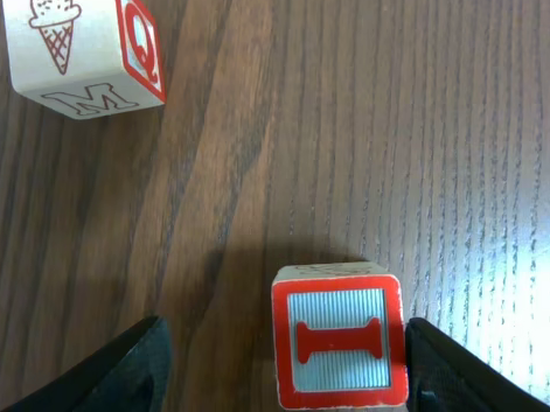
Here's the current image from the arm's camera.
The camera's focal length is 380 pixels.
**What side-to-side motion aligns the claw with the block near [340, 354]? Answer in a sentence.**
The side-to-side move that centers the gripper on the block near [340, 354] is 14 millimetres to the right.

